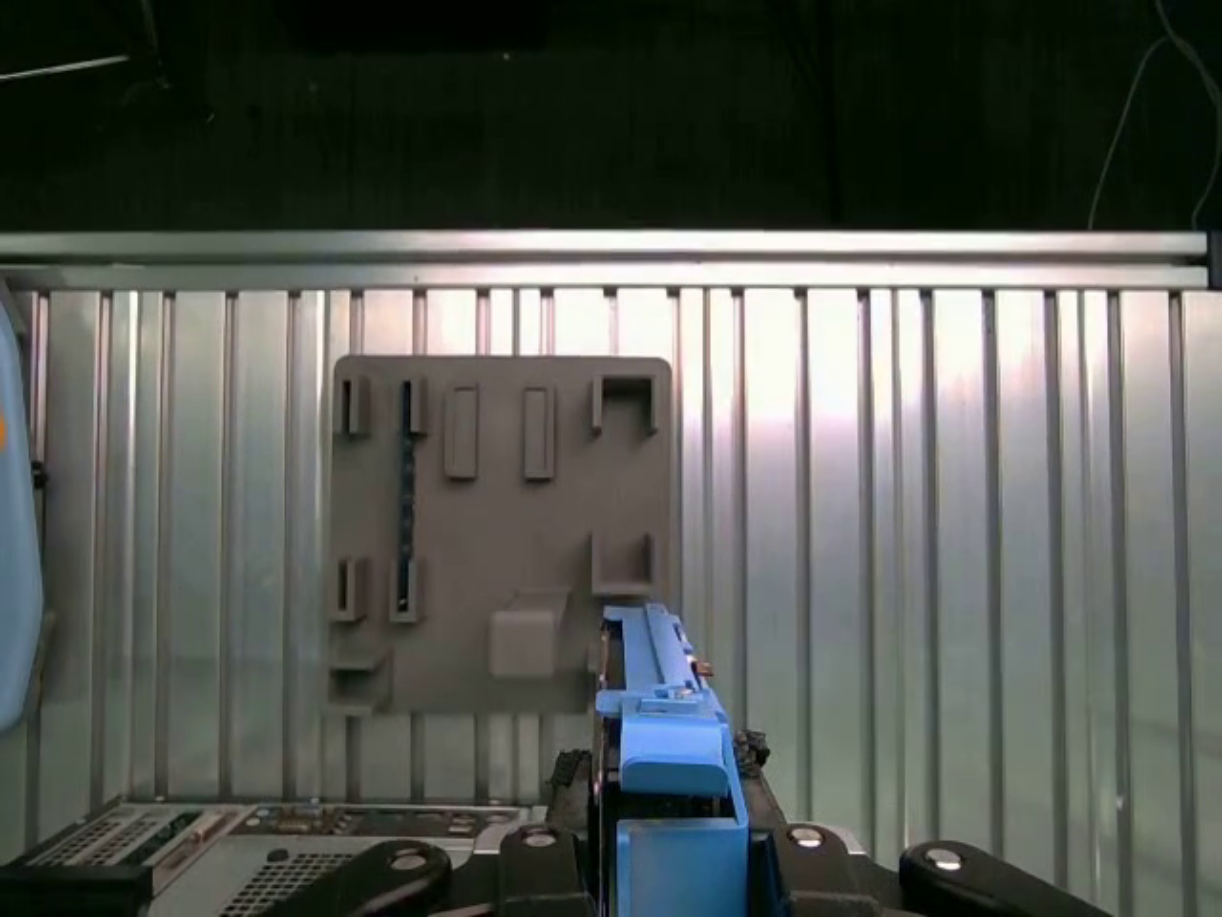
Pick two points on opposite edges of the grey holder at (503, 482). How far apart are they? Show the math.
Actual size ≈ 21.4 cm
Opposite edges: (499, 358), (499, 711)
Size in the image = 711 - 358 = 353 px
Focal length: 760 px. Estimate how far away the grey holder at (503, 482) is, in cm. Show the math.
Distance = focal length × actual size / size in the image = 760 × 21.4 / 353 = 46.1 cm
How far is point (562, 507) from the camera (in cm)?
45.7
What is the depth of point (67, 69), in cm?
116.9
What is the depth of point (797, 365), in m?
0.47
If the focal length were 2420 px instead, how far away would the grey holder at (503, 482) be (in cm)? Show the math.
Distance = focal length × actual size / size in the image = 2420 × 21.4 / 353 = 146.7 cm
